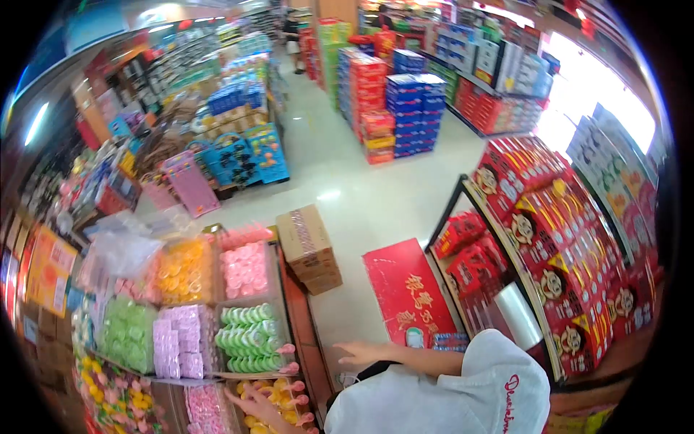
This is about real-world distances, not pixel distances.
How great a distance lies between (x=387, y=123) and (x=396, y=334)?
172.4 centimetres

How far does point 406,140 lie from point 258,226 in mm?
1682

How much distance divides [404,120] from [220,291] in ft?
6.30

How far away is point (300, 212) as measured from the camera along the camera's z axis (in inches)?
48.93

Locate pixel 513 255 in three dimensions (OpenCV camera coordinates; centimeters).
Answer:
(78.2, 17.8, 72.0)

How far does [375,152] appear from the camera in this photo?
209.7 centimetres

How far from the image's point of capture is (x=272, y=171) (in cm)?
192.2

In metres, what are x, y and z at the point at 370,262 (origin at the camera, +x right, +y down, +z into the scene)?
(0.277, 0.361, 1.642)

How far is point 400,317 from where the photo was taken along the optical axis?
1367mm

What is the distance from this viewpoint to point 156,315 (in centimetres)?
63.2

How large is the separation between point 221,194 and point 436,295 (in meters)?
2.14

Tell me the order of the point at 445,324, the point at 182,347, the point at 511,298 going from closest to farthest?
the point at 182,347 < the point at 511,298 < the point at 445,324

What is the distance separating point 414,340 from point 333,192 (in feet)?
4.56

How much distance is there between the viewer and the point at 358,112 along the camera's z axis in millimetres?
1969

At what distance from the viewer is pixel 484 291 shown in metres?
1.03

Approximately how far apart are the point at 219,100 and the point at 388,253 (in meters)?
1.71

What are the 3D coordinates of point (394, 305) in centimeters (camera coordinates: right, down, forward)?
(42.8, 63.6, 143.3)

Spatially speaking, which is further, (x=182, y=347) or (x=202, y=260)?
(x=202, y=260)

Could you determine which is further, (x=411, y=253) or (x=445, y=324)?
(x=411, y=253)

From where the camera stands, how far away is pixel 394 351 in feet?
1.52

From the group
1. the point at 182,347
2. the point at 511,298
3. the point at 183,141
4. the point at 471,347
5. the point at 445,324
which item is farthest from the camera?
the point at 183,141

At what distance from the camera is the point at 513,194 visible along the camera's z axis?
677 mm

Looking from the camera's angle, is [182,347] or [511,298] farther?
[511,298]
